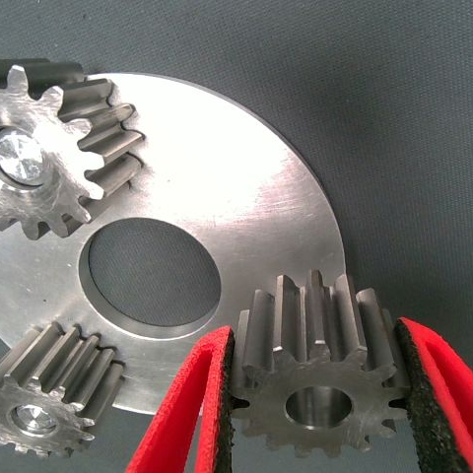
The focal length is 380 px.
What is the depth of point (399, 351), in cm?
8.6
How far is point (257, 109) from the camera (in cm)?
11.3
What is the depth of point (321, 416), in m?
0.091
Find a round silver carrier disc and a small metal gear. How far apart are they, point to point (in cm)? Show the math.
Round silver carrier disc: pixel (221, 177), depth ≈ 11.5 cm
Small metal gear: pixel (49, 389), depth ≈ 12.1 cm
Offset across the image ≈ 8.8 cm
Depth offset = 12.1 - 11.5 = 0.6 cm
Total distance = √(offset across the image² + depth offset²) = √(8.8² + 0.6²) = 8.8 cm
